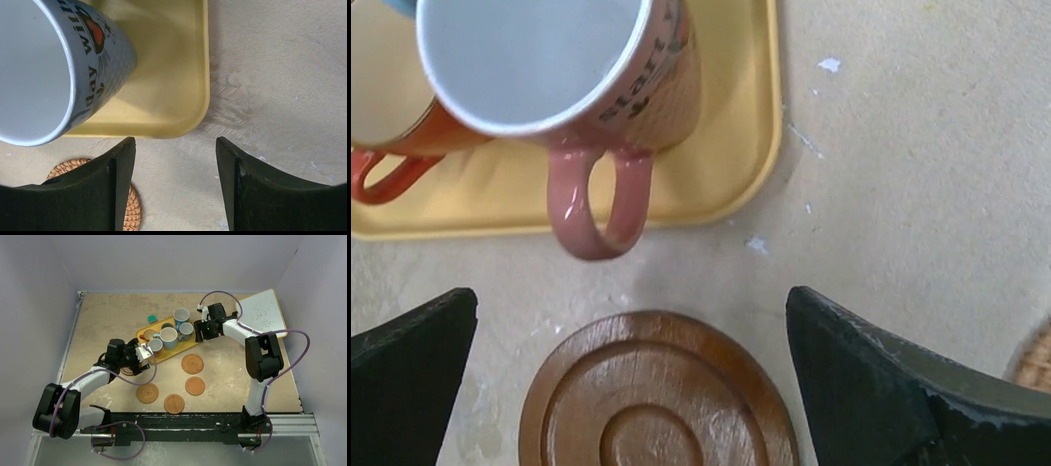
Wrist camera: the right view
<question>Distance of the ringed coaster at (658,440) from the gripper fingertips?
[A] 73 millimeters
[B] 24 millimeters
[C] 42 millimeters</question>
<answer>[A]</answer>
